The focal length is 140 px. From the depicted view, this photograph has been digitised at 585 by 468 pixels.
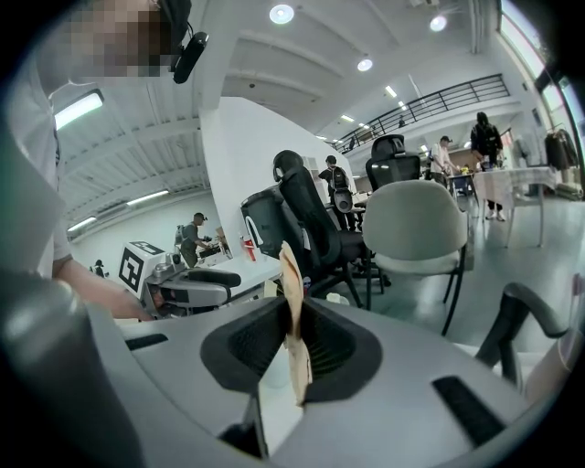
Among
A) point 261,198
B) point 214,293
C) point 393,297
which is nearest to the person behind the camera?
point 214,293

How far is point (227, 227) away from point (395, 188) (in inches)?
60.33

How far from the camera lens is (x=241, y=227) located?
151.6cm

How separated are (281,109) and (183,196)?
16.178 ft

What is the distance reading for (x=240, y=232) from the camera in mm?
1515

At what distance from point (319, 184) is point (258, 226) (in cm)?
217.0

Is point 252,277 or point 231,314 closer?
point 231,314

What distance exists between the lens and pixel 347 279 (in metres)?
1.01

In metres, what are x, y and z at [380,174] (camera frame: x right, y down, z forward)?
(0.620, -0.403, 0.841)

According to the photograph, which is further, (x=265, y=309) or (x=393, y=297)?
(x=393, y=297)

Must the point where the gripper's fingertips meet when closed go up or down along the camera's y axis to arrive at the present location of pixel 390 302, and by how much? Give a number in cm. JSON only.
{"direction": "down", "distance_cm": 45.0}

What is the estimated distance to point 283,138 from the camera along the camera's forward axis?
8.674 feet

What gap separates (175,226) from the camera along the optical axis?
3.33m

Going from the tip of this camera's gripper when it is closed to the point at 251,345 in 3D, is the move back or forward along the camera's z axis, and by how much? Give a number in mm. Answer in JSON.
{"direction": "back", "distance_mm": 43}

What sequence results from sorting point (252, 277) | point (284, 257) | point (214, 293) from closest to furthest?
1. point (284, 257)
2. point (214, 293)
3. point (252, 277)

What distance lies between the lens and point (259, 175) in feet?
7.64

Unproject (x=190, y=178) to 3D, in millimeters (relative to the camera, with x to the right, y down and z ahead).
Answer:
(-2811, -1439, 3147)

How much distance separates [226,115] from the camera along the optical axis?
77.91 inches

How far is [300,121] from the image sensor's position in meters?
5.16

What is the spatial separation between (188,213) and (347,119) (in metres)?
7.19

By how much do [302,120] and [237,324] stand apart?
23.346 feet

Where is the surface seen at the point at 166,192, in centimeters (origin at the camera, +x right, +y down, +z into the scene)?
(-332.7, -102.0, 281.6)

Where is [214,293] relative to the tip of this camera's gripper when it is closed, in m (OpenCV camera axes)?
(-0.100, 0.032, 0.057)

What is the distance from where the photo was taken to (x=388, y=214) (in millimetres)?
397

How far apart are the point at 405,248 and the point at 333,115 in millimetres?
6735

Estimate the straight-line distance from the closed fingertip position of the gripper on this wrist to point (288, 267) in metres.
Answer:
0.02
